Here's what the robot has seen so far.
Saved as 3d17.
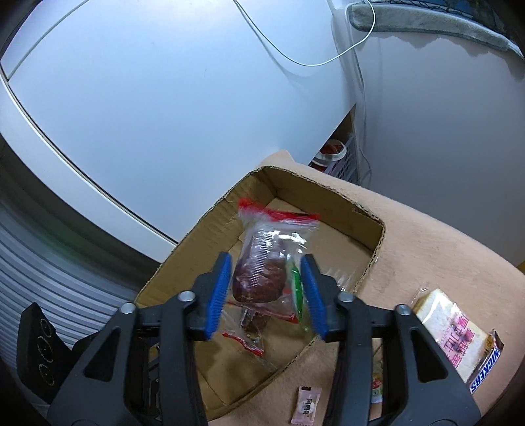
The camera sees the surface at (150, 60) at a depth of 6.6 in.
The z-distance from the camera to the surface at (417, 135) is 17.9 in.
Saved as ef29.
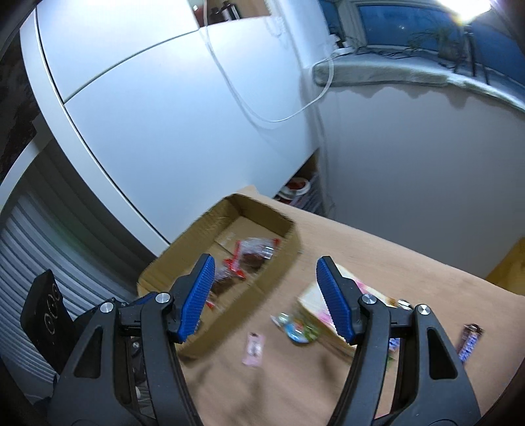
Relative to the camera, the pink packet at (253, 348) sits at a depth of 8.9 in.
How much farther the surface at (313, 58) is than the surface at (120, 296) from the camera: 4.3 in.
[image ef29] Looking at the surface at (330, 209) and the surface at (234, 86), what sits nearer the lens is the surface at (234, 86).
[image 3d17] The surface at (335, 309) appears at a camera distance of 2.7 in.
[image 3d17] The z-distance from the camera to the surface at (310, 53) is 13.2 in.
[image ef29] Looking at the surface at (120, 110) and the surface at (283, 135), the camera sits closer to the surface at (120, 110).
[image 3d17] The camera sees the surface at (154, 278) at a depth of 8.3 in.
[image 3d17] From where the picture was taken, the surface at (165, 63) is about 7.2 in away.
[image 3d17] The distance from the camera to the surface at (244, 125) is 12.3 in.
